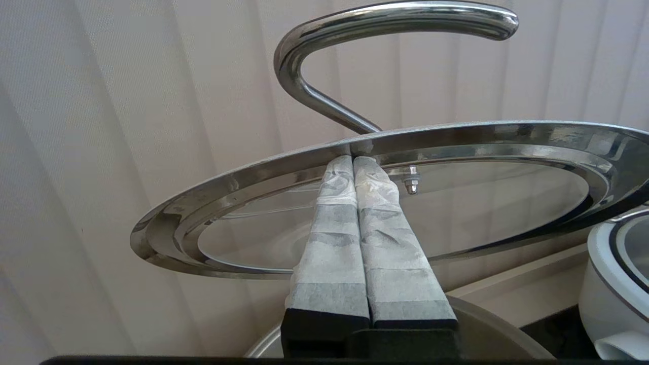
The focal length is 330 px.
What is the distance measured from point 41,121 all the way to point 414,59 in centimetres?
38.4

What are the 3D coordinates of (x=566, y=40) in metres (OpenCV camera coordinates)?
(0.317, -0.193, 0.435)

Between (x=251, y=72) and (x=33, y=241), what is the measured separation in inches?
11.17

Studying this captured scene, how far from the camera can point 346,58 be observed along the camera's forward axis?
36.1 cm

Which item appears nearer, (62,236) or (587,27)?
(62,236)

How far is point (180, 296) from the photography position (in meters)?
0.409

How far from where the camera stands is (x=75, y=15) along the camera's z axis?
0.283 m

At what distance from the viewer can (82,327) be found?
38.7cm

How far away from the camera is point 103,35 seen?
0.293 metres

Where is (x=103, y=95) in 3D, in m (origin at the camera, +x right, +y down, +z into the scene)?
(-0.210, -0.086, 0.309)

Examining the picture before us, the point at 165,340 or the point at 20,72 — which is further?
the point at 165,340

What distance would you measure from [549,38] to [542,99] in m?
0.079

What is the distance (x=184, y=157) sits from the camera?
351mm

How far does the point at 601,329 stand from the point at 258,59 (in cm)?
50.0

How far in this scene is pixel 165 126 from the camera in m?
0.335

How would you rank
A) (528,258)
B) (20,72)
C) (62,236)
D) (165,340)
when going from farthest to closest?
1. (528,258)
2. (165,340)
3. (62,236)
4. (20,72)

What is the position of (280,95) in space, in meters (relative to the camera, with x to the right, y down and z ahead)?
(-0.049, -0.098, 0.356)

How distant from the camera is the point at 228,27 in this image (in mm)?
319

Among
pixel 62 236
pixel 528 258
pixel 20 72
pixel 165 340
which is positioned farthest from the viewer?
pixel 528 258

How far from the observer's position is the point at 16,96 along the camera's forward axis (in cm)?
29.1

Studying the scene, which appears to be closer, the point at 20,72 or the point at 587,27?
the point at 20,72

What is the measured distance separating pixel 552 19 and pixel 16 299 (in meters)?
0.707

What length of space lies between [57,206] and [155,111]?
13.9 centimetres
